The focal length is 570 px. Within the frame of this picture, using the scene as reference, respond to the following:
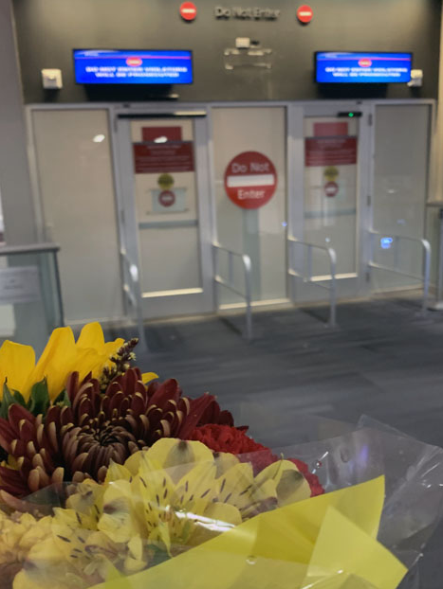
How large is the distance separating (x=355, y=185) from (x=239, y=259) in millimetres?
1547

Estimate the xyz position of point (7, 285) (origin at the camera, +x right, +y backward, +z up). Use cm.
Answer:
(-145, -387, 6)

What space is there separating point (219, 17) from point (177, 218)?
1909 millimetres

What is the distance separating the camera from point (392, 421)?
11.1ft

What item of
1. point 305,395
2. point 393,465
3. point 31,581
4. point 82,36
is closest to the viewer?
point 31,581

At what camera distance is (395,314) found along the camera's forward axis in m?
5.76

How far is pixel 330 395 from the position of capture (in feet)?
12.4

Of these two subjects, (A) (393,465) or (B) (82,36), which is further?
(B) (82,36)

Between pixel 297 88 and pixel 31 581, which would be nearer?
pixel 31 581

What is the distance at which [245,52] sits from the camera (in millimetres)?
5609

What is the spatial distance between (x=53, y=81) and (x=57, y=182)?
0.87 meters

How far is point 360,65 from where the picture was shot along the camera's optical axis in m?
5.80

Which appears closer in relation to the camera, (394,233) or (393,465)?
(393,465)

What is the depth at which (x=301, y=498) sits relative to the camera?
55 centimetres

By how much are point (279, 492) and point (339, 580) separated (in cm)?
9

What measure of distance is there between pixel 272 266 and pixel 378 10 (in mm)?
2772

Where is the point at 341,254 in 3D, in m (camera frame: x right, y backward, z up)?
(1.34, -6.39, 0.44)

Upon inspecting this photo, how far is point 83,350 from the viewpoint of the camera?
0.76 meters

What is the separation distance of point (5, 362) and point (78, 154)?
4.96 meters

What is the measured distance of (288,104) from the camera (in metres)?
5.83

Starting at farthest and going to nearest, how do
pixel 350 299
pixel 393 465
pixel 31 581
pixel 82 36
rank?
1. pixel 350 299
2. pixel 82 36
3. pixel 393 465
4. pixel 31 581

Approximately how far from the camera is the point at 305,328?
5.39 m

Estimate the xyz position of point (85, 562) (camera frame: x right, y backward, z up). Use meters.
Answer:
(-0.12, -0.50, -0.24)
